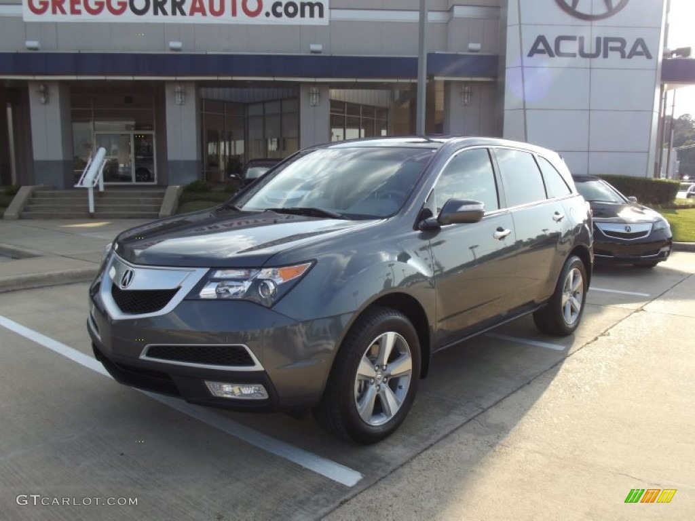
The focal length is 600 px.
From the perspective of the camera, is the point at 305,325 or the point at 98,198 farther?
the point at 98,198

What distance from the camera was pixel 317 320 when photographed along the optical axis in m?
3.04

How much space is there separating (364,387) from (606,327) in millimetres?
3762

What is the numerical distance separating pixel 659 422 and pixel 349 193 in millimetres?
2557

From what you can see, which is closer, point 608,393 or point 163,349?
point 163,349

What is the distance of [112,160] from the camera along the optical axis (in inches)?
919

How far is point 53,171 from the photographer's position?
1841 centimetres

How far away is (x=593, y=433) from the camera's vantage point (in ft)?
12.3

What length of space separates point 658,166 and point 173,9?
2008 centimetres

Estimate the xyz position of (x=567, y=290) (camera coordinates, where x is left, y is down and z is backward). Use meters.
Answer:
(-2.08, 0.28, -5.66)

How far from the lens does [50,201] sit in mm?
17281

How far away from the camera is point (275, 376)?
9.79 ft

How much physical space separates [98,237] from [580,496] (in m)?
11.4

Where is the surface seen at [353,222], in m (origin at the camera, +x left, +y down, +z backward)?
(-0.04, -0.23, -3.66)

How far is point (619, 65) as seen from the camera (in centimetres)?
1856

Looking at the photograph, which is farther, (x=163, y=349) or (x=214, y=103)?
(x=214, y=103)

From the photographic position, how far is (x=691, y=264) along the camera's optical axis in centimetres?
1067

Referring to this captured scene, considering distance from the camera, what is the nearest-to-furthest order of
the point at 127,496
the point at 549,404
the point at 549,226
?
the point at 127,496 < the point at 549,404 < the point at 549,226

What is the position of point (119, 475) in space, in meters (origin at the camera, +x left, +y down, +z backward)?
(1.20, 1.13, -3.15)

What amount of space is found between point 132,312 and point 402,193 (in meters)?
1.85

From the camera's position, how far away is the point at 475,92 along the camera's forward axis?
64.2 ft

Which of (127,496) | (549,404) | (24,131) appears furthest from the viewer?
(24,131)

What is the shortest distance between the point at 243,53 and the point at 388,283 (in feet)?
54.1
